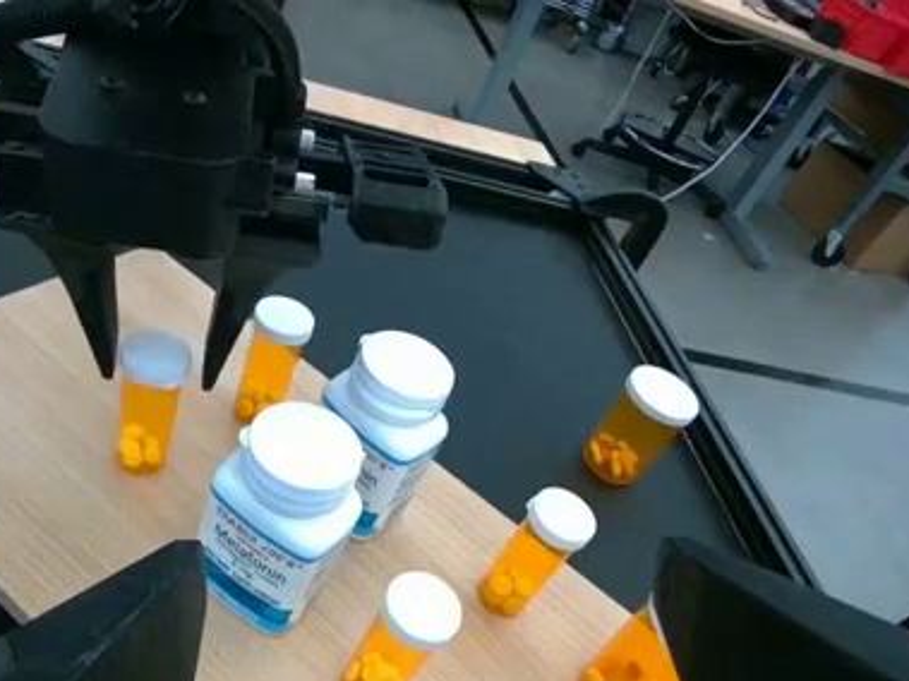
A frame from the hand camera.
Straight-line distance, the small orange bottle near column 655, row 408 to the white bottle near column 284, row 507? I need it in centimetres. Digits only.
28.6
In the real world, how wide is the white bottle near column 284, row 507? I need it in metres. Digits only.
0.050
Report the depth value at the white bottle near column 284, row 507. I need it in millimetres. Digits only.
255
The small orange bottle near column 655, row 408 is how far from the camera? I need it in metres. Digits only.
0.456
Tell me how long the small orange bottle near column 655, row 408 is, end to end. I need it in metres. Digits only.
0.076
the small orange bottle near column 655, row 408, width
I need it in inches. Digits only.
1.6
